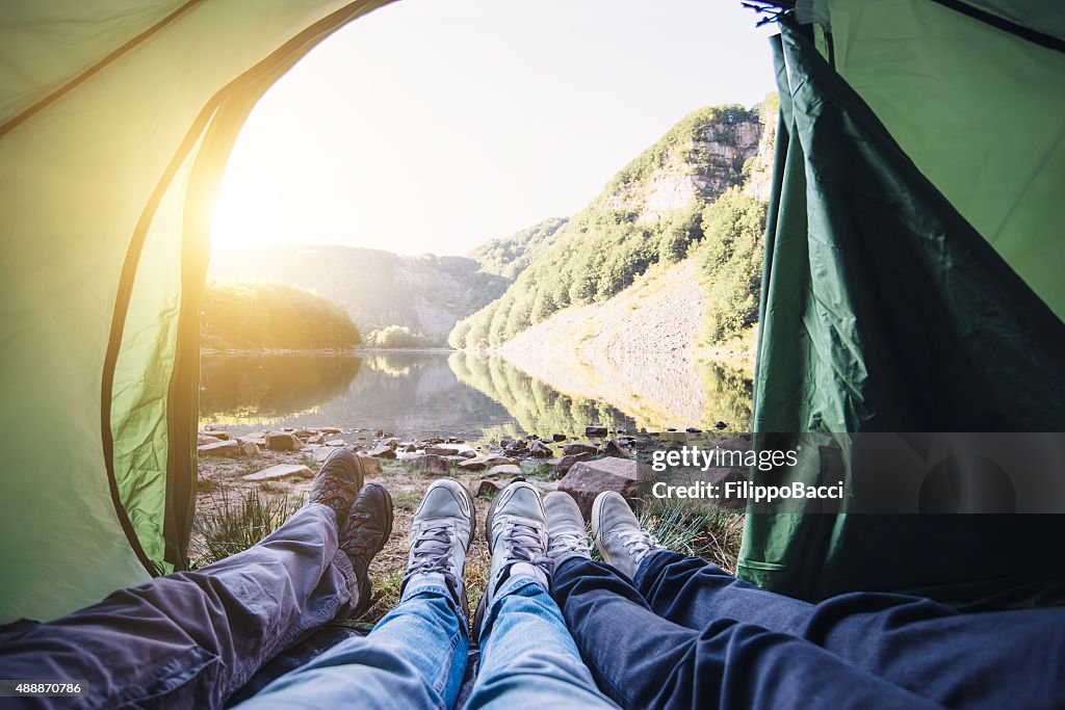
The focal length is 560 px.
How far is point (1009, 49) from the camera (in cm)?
67.3
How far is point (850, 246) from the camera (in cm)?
59.3
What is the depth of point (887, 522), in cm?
56.4
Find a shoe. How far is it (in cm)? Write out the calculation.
Pixel: (515, 543)
Edges: (478, 637), (528, 483)
Apparent span = √((528 − 478)² + (637 − 483)²) = 162 px
Physical span ≈ 24.0 cm
Depth = focal length × physical span ÷ apparent span = 560 × 24.0 ÷ 162 = 83.0 cm
